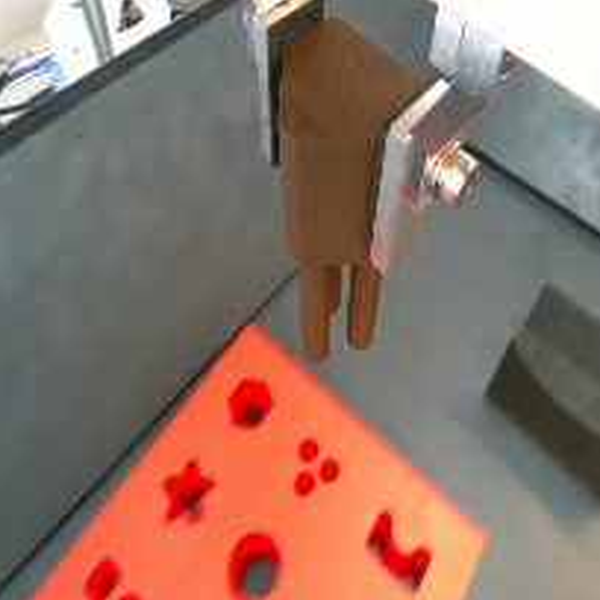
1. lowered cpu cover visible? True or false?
false
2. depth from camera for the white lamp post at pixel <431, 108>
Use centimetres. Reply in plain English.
I can't spot any white lamp post.
